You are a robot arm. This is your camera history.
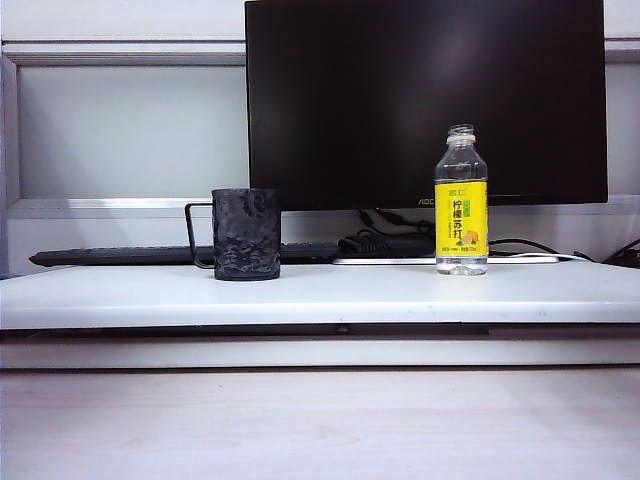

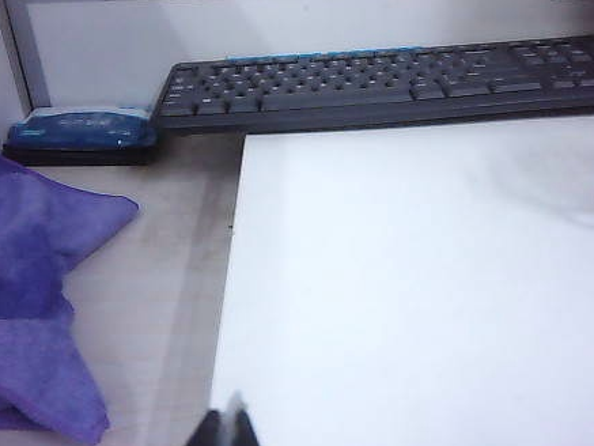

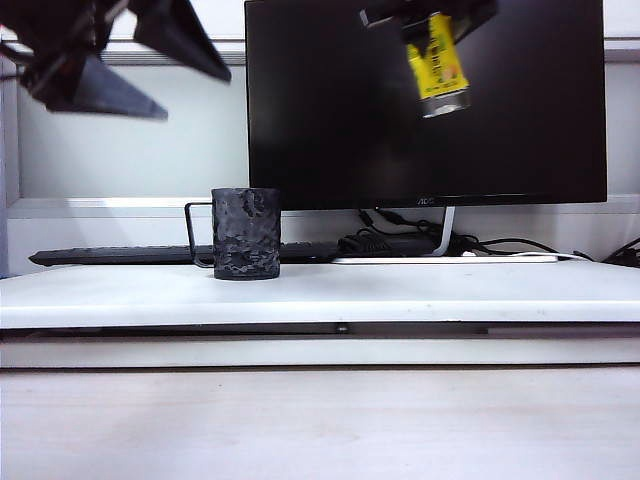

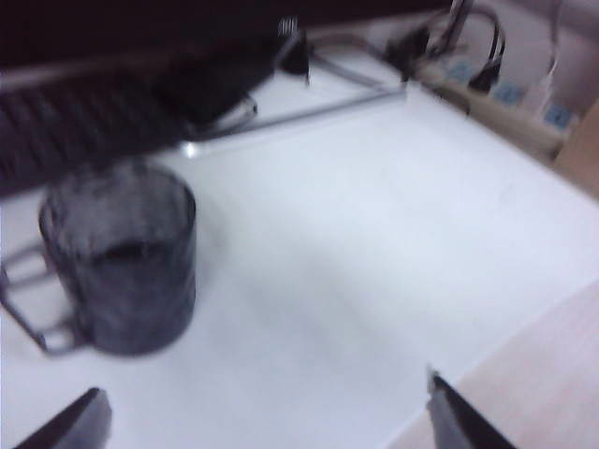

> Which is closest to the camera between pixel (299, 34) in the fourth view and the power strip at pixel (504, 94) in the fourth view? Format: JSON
{"result": "pixel (299, 34) in the fourth view"}
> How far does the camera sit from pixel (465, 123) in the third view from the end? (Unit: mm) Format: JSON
{"result_mm": 463}
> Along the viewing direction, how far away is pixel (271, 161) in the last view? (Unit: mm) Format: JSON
{"result_mm": 429}
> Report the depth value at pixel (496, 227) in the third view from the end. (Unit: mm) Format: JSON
{"result_mm": 345}
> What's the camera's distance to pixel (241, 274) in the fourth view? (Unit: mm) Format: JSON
{"result_mm": 329}
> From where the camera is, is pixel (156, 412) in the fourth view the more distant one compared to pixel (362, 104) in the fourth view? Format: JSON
{"result": false}
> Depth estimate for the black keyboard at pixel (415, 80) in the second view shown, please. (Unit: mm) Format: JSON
{"result_mm": 477}
